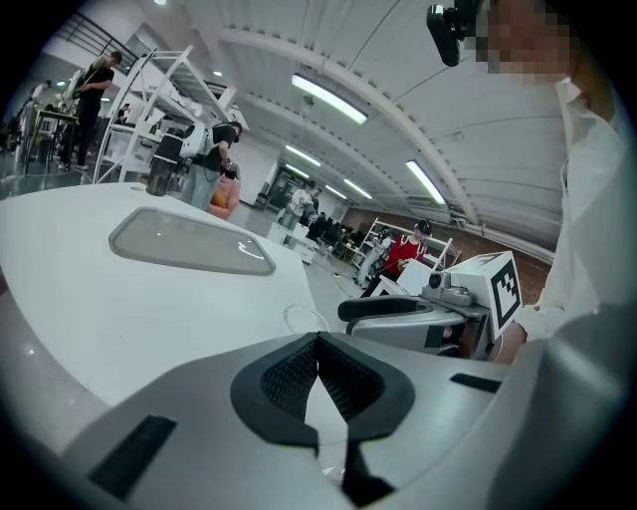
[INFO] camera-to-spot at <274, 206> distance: 4.96 meters
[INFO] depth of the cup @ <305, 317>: 0.29 meters
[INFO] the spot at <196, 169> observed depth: 1.37 meters
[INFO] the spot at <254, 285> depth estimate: 0.29 meters
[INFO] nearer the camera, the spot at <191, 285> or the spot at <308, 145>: the spot at <191, 285>
